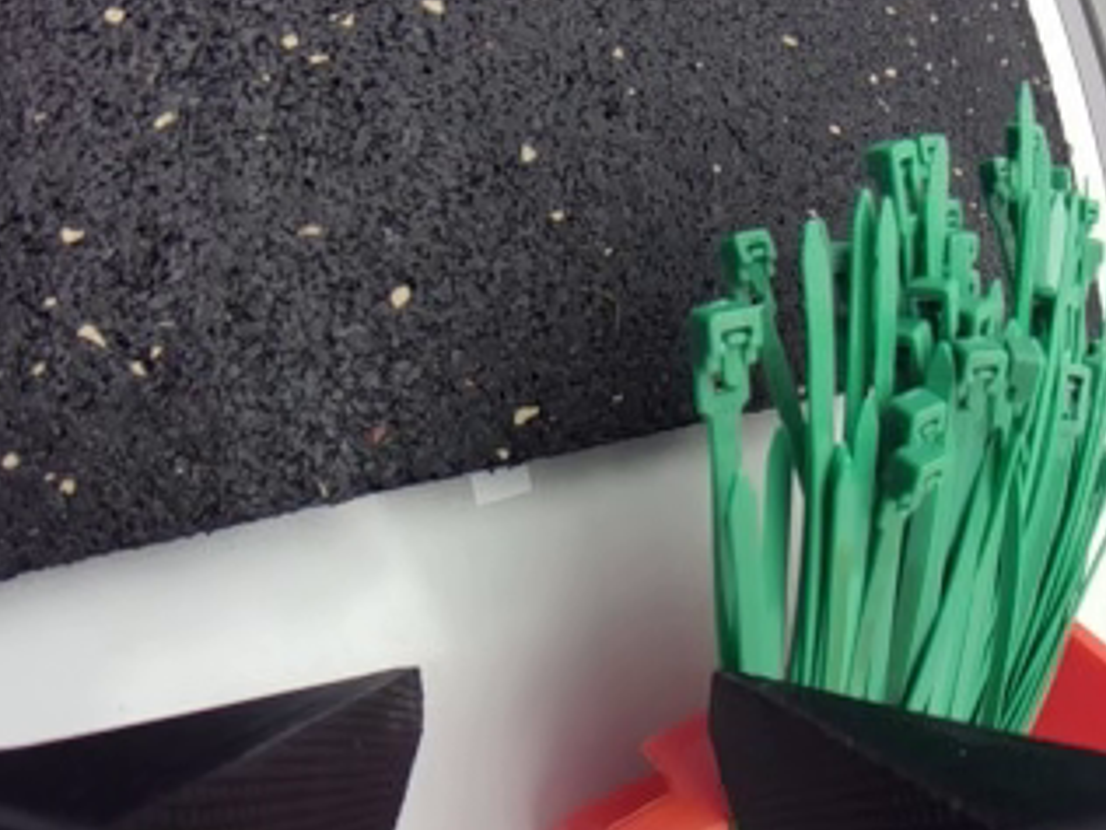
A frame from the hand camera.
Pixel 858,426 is 10 centimetres above the tabletop.
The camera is 17 centimetres above the tabletop.
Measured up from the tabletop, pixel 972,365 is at 11 centimetres.
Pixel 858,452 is 10 centimetres above the tabletop.
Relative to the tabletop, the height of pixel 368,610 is 0 centimetres.
